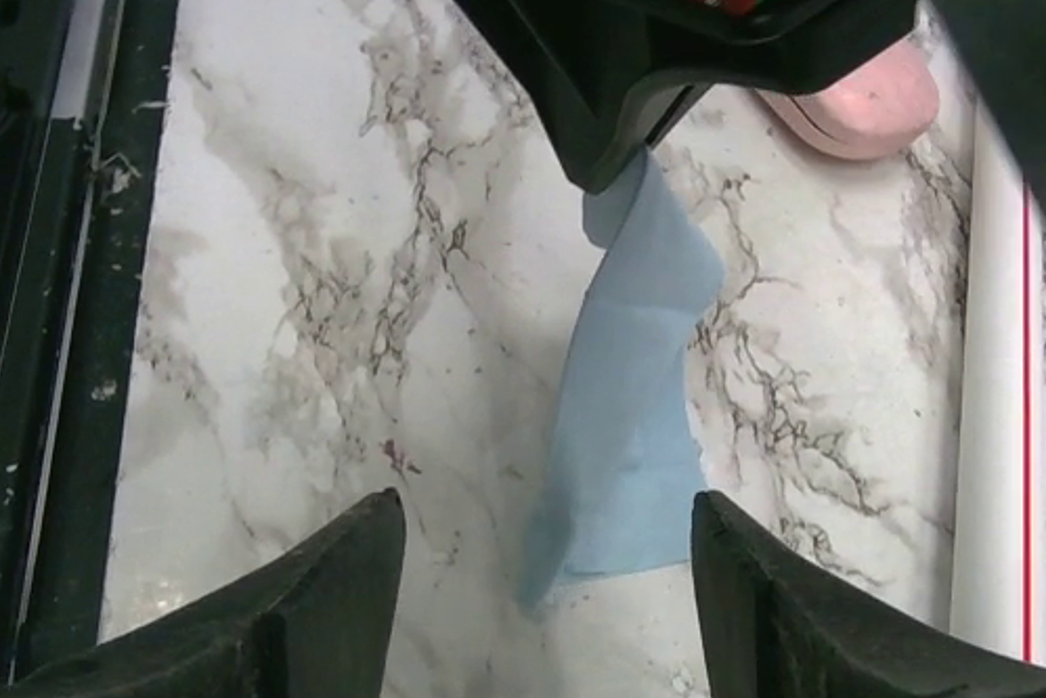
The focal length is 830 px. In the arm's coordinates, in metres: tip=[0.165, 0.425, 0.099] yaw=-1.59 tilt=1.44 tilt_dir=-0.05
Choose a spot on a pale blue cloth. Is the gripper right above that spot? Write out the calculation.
Pale blue cloth: pixel (623, 466)
Going straight down, the gripper lands at: (493, 641)
Gap right in the image ≈ 0.036 m
Gap up in the image ≈ 0.052 m
Image right, in the arm's axes = (cos(yaw), sin(yaw)) = (cos(-1.59), sin(-1.59)) = (-0.019, -1.000)
Image up, in the arm's axes = (-sin(yaw), cos(yaw)) = (1.000, -0.019)
Move = gap right * image right + gap up * image up = 0.036 * (-0.019, -1.000) + 0.052 * (1.000, -0.019) = (0.051, -0.037) m
Goal = tip + move = (0.165, 0.425) + (0.051, -0.037) = (0.216, 0.388) m
Length of the move = sqrt(0.051^2 + (-0.037)^2) = 0.063 m
Lined up (within 0.02 m)? 0.063 >= 0.02, so no
